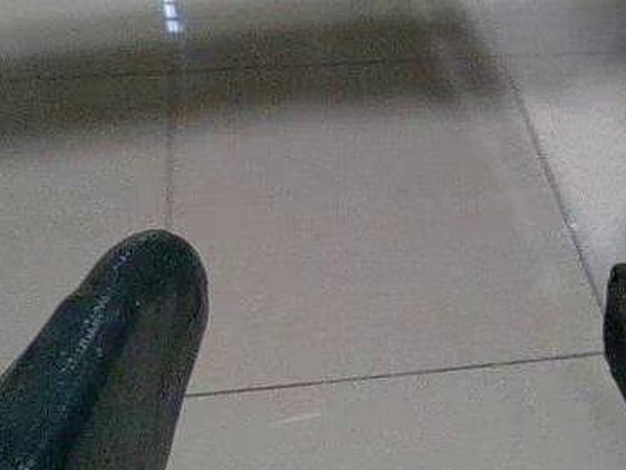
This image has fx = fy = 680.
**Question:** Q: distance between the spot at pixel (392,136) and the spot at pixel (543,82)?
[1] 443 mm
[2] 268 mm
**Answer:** 2

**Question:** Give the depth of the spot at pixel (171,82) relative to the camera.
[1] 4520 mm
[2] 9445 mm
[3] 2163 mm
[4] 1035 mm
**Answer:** 4

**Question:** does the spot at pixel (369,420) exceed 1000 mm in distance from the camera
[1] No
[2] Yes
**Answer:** 1

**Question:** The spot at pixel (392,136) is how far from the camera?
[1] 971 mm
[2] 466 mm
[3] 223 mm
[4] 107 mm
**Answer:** 1

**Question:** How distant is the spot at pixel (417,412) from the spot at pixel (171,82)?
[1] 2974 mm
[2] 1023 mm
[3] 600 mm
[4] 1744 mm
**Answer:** 3

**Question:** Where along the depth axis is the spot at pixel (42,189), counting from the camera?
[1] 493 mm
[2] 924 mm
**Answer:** 2

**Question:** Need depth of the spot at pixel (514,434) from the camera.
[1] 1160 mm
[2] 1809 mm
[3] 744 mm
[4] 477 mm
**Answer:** 3

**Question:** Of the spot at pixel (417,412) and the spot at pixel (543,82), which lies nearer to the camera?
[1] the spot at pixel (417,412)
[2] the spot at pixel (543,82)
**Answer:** 1

